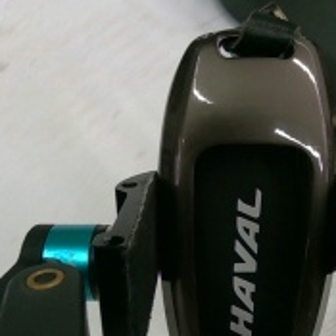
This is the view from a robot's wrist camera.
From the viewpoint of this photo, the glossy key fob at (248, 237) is 9.2cm away.
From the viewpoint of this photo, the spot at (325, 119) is 8.9cm away.
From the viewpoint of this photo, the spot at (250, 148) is 8.8cm away.
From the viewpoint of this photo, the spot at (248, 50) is 9.4cm away.
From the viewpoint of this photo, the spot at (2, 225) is 22.6cm away.
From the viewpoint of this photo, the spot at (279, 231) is 9.1cm away.
